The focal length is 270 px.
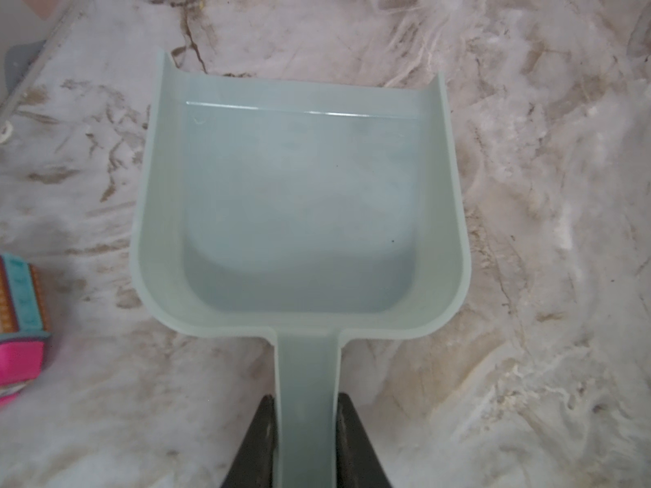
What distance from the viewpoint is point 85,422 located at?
94 millimetres

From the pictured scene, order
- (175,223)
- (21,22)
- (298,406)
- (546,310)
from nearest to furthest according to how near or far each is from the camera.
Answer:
1. (298,406)
2. (175,223)
3. (546,310)
4. (21,22)

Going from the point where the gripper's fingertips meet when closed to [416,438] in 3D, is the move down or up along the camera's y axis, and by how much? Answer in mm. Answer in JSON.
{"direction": "down", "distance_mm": 18}

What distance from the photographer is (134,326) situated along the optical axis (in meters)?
0.104

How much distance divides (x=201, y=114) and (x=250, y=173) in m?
0.035

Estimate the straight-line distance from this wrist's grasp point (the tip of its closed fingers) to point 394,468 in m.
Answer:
0.047

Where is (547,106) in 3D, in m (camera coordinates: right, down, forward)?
(0.116, -0.067, 0.159)

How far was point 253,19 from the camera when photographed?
146 mm

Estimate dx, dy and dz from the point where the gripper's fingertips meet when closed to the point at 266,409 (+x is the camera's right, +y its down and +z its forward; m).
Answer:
(-0.009, -0.007, -0.010)

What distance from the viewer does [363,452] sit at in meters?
0.067

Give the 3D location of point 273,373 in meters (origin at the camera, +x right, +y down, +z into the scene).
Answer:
(-0.021, 0.049, 0.108)

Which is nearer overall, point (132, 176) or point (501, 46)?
point (132, 176)

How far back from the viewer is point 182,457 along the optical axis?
0.096m

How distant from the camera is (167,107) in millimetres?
113

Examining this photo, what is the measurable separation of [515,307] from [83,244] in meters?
0.191

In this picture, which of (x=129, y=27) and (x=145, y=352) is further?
(x=129, y=27)

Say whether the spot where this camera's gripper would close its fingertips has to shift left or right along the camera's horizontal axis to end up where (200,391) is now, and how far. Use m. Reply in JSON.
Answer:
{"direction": "left", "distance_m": 0.041}

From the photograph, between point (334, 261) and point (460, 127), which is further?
point (460, 127)

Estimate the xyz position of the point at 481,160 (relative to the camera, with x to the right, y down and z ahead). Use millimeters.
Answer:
(77, -38, 145)

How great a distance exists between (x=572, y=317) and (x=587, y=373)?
0.022 metres

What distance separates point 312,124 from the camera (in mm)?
132

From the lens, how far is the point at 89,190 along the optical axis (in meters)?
0.114

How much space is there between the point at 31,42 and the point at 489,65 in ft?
0.931

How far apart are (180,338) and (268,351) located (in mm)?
36

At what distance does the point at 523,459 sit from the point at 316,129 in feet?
0.517

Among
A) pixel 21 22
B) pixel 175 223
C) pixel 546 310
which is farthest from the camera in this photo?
pixel 21 22

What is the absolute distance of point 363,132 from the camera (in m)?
0.135
